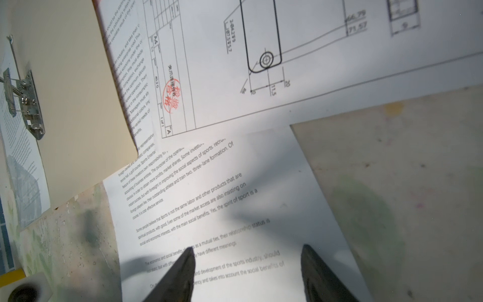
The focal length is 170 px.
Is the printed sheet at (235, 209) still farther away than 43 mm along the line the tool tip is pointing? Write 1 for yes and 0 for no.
0

